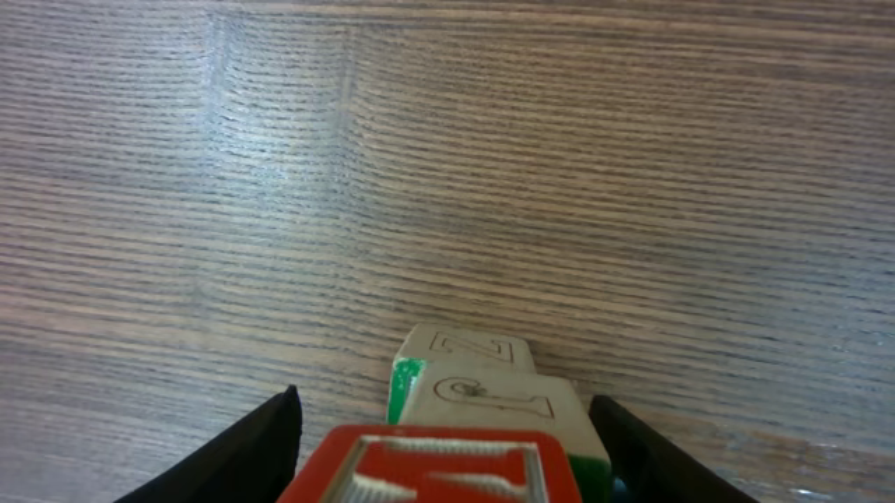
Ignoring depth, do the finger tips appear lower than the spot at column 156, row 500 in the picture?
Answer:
no
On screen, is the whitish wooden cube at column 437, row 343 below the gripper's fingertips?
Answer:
no
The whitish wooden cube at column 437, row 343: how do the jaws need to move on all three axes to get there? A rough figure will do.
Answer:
left by 0.00 metres, up by 0.00 metres and forward by 0.02 metres
